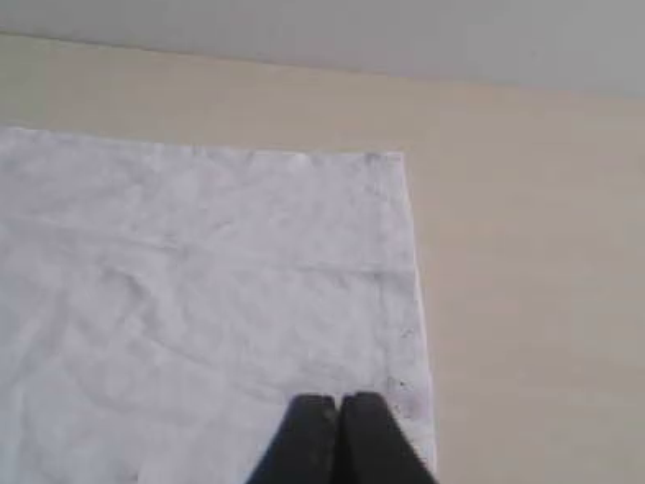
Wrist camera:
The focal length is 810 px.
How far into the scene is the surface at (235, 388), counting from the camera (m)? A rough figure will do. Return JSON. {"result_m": 0.37}
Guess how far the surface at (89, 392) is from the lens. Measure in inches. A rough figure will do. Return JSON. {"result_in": 14}
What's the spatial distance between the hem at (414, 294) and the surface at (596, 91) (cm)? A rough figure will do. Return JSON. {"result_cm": 33}
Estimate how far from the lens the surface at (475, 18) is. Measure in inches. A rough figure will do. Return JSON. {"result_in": 25}
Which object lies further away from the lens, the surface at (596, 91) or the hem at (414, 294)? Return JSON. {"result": "surface at (596, 91)"}
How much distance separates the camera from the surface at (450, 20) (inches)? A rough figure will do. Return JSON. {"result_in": 25}
